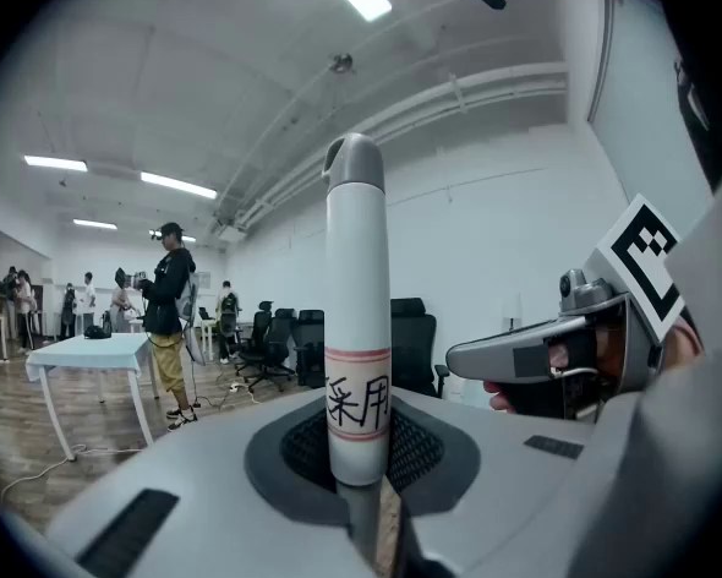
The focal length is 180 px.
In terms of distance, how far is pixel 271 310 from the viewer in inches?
118.67

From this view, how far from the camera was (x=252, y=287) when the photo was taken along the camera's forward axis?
3.648m

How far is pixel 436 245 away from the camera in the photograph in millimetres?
1554

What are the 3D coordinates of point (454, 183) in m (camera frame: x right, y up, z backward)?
(0.858, 0.972, -1.476)

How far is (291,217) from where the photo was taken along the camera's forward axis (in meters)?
2.955

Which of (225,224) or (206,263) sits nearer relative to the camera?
(225,224)

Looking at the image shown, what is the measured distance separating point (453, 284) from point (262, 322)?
256.9cm

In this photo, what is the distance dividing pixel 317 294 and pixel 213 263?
429.0 cm

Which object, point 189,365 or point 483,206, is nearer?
point 483,206

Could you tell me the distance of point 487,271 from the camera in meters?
1.295

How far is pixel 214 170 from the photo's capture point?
7.798ft

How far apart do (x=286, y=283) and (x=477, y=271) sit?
8.499ft

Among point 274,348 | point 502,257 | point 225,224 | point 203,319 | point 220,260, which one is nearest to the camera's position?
point 502,257

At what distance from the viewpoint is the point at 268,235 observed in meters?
3.386

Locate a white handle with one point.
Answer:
[356, 314]

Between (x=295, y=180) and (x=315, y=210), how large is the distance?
1.668 feet

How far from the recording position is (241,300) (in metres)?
4.029

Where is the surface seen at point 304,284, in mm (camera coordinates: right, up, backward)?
(-812, 64, -2570)
